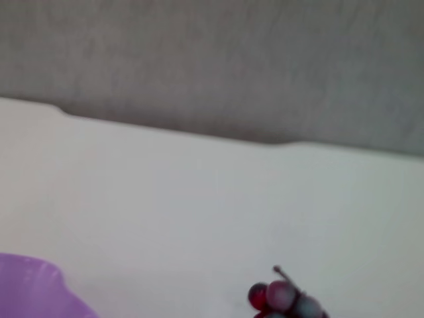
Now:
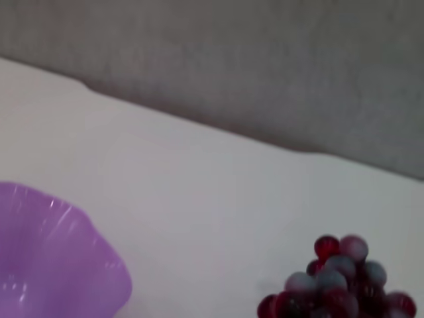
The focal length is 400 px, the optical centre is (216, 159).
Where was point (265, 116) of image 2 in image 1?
[237, 114]
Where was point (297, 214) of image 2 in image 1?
[273, 217]
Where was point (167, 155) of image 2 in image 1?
[144, 174]
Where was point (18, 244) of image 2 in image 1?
[5, 308]
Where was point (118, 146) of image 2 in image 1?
[96, 172]
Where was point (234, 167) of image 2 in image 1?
[211, 174]
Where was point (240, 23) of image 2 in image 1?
[194, 29]
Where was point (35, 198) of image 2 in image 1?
[11, 264]
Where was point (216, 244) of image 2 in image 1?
[195, 264]
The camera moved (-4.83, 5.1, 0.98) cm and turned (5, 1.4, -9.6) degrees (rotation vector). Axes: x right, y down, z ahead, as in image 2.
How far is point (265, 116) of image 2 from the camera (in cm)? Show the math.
Match in image 1: (237, 114)
Lens distortion: small
Without the rotation = (237, 114) rotated by (-5, -1.4, 9.6) degrees = (231, 152)
Parallax in y = 152 - 116 = 36 px
Pixels from centre = 152 - 159 = -7 px
Depth = (focal length · move down - pixels from centre · move ahead) / parallax = (400 · 5.1 - (-7) · 0.98) / 36 = (2040 - (-6.86)) / 36 = 2046.86 / 36 = 56.9 cm
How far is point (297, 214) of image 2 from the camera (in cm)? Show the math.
Match in image 1: (273, 217)
Lens distortion: small
Without the rotation = (273, 217) rotated by (-5, -1.4, 9.6) degrees = (250, 261)
Parallax in x = 250 - 297 = -47 px
Pixels from centre = 250 - 216 = 34 px
Depth = (focal length · move right - pixels from centre · move ahead) / parallax = (400 · (-4.83) - 34 · 0.98) / (-47) = (-1932 - 33.32) / (-47) = -1965.32 / (-47) = 41.8 cm
